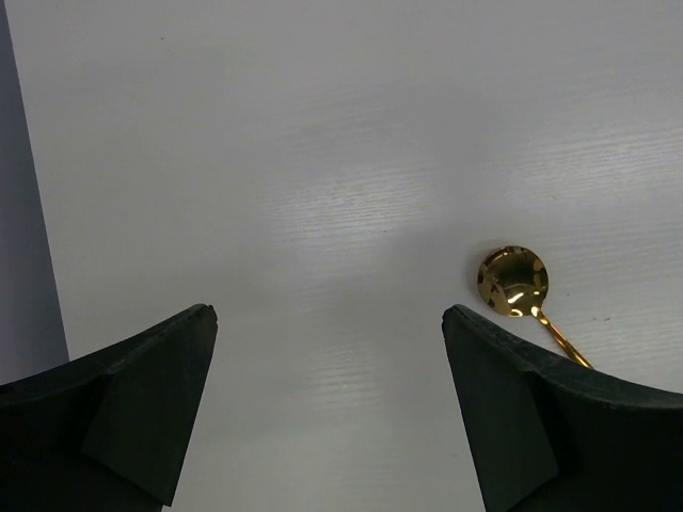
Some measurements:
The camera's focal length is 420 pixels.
<question>From this vantage point, how far off is the gold spoon near [514, 281]? Measure in meters.</question>
<answer>about 0.229 m</answer>
<question>how far is it point [266, 328] to the gold spoon near [514, 281]
Measure in meters.</question>
<answer>about 0.157 m</answer>
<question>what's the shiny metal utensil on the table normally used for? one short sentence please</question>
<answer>it's normally used for scooping, stirring or eating food.</answer>
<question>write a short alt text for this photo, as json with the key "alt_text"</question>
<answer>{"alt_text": "a gold spoon on a pale table, with two dark gripper fingers at the bottom of the view"}</answer>
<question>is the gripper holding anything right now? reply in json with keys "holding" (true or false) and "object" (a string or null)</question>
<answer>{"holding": false, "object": null}</answer>
